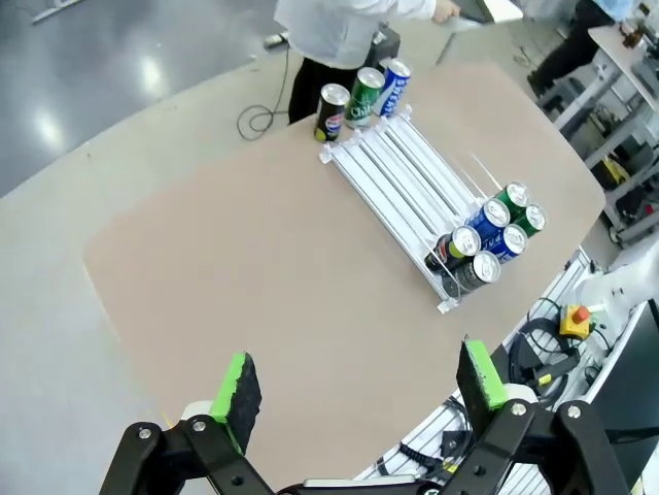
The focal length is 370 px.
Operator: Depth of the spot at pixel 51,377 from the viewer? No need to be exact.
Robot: Approximately 116cm
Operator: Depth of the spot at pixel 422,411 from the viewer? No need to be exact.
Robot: Approximately 59cm
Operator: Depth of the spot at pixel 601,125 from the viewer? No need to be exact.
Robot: Approximately 232cm
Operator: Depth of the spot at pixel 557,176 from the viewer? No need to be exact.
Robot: Approximately 85cm
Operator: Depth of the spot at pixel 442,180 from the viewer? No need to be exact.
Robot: Approximately 75cm
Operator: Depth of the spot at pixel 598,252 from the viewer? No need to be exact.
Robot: Approximately 192cm
